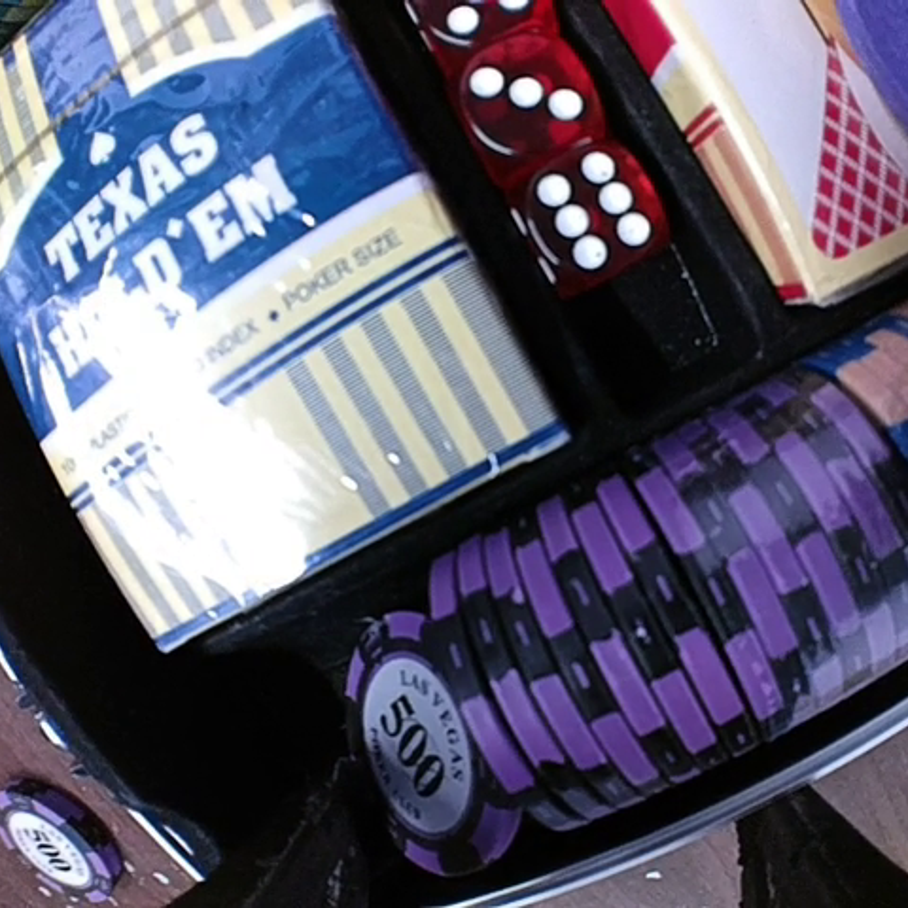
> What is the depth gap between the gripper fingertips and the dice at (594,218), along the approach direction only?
1.3 centimetres
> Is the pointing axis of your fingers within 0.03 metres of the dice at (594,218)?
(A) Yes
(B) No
B
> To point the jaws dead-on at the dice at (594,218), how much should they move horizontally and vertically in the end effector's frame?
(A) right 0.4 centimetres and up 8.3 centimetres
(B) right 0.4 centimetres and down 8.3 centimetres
A
